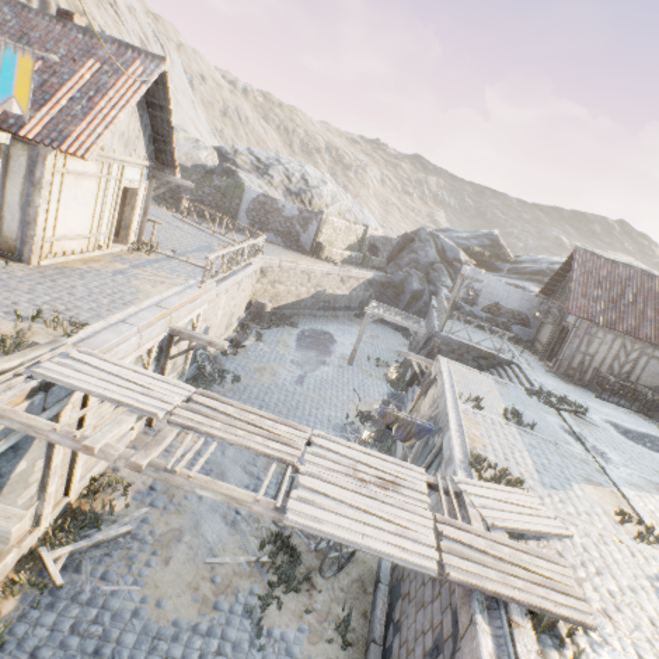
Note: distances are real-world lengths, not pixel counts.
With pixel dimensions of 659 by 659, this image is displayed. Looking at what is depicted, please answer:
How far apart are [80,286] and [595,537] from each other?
1253cm

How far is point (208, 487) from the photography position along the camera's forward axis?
5.69m

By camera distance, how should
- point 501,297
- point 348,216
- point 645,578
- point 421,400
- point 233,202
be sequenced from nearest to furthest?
point 645,578
point 421,400
point 501,297
point 233,202
point 348,216

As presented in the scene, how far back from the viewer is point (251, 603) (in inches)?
325

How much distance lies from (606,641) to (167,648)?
251 inches

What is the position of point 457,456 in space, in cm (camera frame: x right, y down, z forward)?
(267, 263, 908)

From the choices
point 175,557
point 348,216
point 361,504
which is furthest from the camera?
point 348,216

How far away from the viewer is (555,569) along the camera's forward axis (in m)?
6.14

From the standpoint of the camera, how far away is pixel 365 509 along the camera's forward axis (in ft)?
19.8

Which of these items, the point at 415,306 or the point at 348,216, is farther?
the point at 348,216

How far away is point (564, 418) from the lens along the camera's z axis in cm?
1430

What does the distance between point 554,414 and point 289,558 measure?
10211 mm

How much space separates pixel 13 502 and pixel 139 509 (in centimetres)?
282

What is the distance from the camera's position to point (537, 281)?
38254 mm

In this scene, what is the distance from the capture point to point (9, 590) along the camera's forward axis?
704 cm

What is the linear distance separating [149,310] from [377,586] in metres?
8.08

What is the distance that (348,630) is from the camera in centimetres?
818

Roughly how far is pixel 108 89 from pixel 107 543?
35.8ft

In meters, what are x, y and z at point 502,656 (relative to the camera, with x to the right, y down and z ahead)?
(1.91, 3.59, 4.73)

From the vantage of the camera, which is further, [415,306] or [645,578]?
[415,306]

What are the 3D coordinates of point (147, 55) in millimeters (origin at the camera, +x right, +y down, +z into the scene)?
(-4985, -7574, 12919)

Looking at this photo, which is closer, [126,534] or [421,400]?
[126,534]

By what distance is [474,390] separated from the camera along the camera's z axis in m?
14.2
